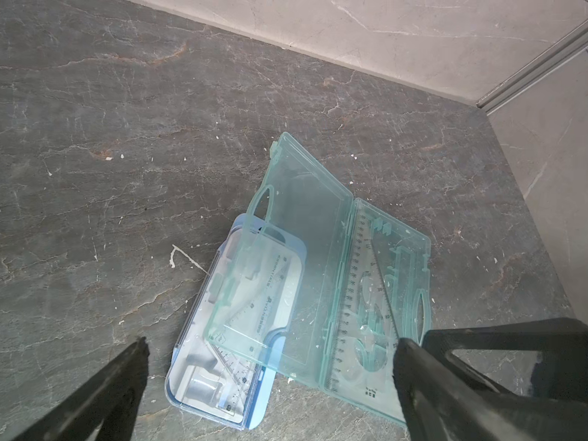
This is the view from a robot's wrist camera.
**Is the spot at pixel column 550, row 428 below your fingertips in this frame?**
yes

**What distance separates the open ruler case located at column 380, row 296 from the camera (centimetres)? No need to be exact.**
36 cm

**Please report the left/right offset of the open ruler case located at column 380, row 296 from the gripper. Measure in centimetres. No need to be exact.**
16 cm right

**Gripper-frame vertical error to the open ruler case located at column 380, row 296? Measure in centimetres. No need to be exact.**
17 cm down

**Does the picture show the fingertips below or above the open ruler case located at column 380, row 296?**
below

